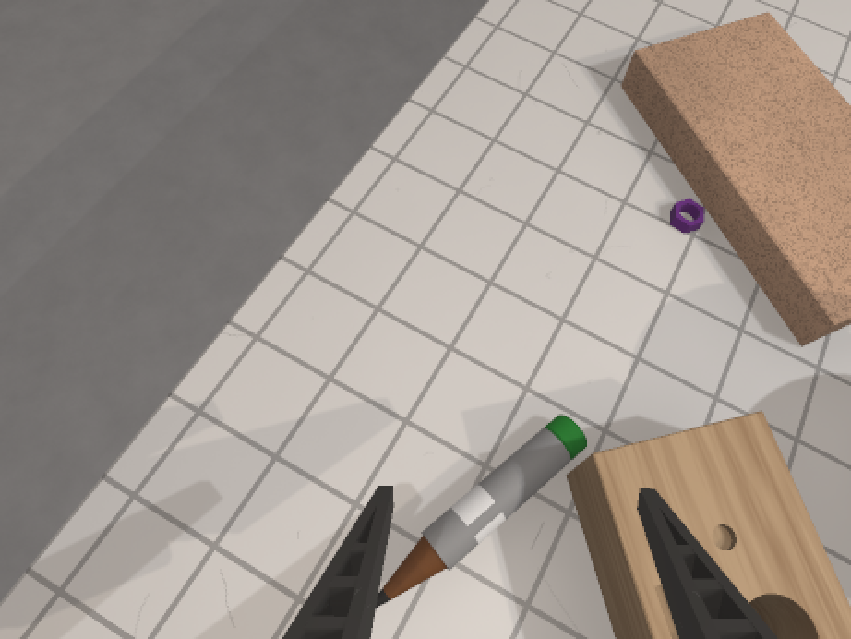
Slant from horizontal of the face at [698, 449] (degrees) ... 0
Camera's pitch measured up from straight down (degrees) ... 24
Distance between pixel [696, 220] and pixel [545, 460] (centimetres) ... 13
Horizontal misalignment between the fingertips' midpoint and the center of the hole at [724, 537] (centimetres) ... 6
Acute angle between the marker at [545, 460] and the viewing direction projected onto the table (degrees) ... 53
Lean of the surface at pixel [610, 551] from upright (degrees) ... 0
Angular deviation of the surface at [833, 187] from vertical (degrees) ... 90
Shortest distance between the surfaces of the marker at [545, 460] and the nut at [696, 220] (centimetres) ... 10
